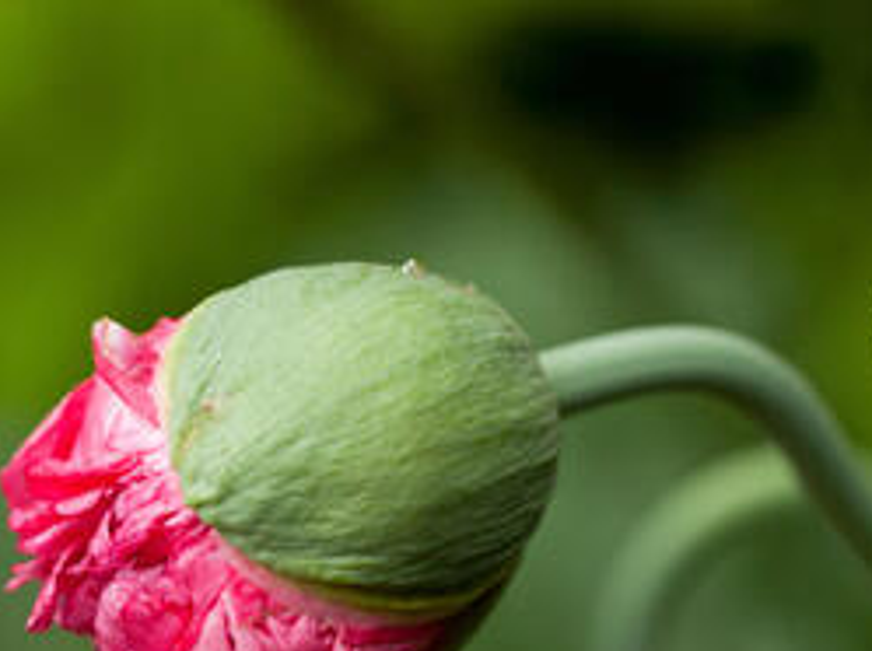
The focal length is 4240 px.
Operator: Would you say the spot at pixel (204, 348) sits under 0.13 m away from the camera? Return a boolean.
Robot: false
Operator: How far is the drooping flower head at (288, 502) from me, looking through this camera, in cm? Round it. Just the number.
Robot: 24
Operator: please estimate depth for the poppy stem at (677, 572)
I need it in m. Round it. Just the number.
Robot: 0.32
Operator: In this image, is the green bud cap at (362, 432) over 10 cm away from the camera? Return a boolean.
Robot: true
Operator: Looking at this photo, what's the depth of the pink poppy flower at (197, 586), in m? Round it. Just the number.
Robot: 0.24
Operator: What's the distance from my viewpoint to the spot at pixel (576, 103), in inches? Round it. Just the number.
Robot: 14
